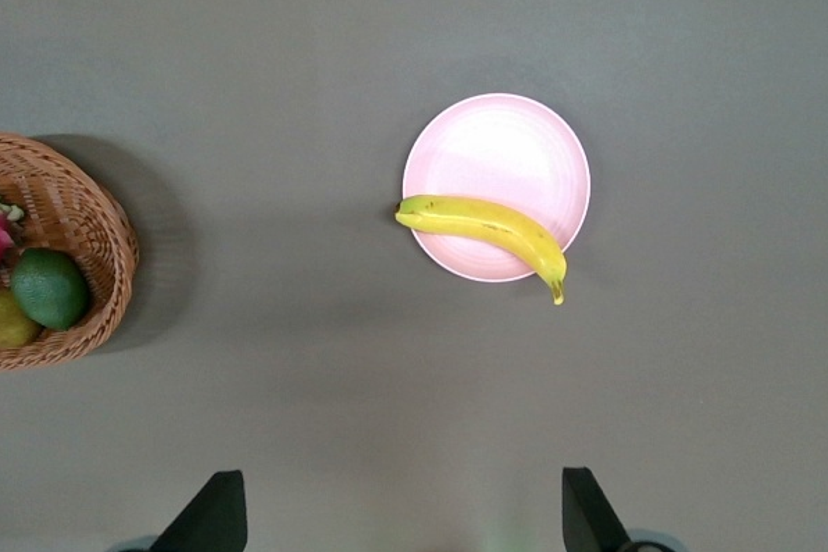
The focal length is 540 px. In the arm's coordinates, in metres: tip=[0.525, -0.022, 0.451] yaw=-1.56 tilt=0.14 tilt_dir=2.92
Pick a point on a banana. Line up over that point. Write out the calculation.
Banana: pixel (441, 214)
Where the gripper would land: (438, 236)
Error right in the picture: about 0.004 m
Error up in the picture: about 0.029 m
Picture right, in the arm's axes = (cos(yaw), sin(yaw)) = (cos(-1.56), sin(-1.56)) = (0.011, -1.000)
Picture up, in the arm's axes = (-sin(yaw), cos(yaw)) = (1.000, 0.011)
Move = error right * picture right + error up * picture up = 0.004 * (0.011, -1.000) + 0.029 * (1.000, 0.011) = (0.029, -0.004) m
Goal = tip + move = (0.525, -0.022) + (0.029, -0.004) = (0.554, -0.026) m
Distance to move = sqrt(0.029^2 + (-0.004)^2) = 0.029 m
Lined up before the move (within 0.02 m)? 0.029 >= 0.02, so no
